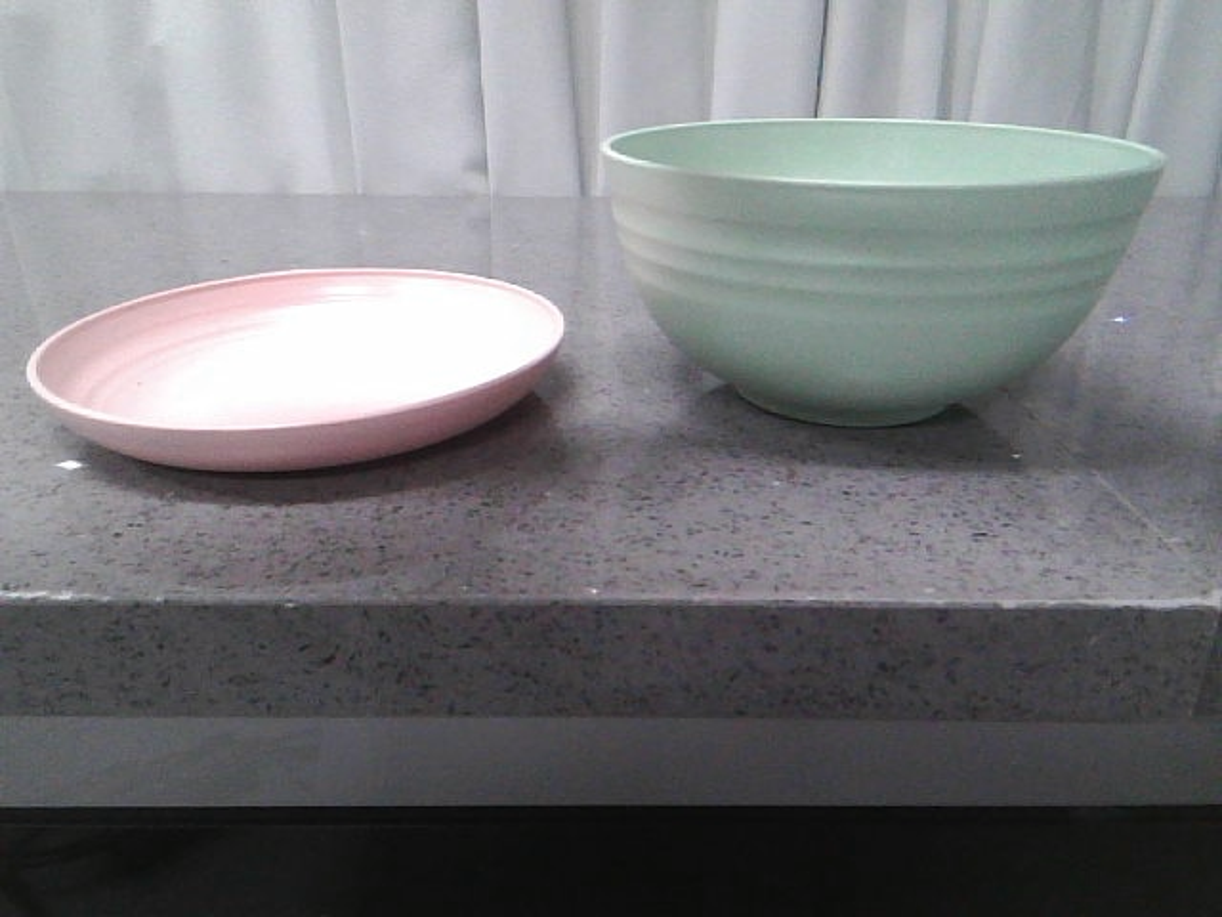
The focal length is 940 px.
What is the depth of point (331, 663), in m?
0.258
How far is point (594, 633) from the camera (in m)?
0.254
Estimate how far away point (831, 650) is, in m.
0.255
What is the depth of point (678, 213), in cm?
30.0
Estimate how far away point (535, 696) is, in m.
0.262
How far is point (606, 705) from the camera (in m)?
0.262
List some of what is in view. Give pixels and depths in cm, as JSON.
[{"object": "pink plate", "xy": [174, 379], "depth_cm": 39.4}, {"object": "white curtain", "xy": [98, 96], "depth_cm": 80.4}, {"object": "green ribbed bowl", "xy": [833, 272], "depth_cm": 28.1}]
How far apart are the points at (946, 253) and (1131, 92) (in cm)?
68.4
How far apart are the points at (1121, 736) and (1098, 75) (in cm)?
73.3
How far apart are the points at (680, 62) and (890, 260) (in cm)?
60.3
